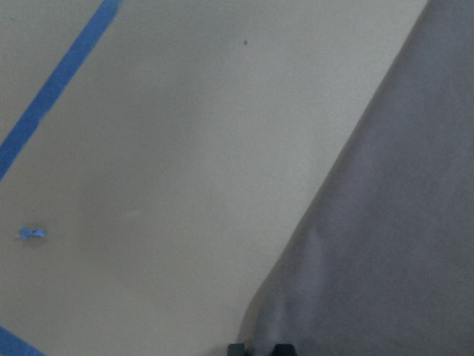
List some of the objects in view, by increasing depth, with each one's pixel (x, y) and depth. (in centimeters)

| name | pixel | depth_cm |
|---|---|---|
| small blue scrap | [25, 233] | 16.1 |
| blue tape strip | [45, 99] | 17.0 |

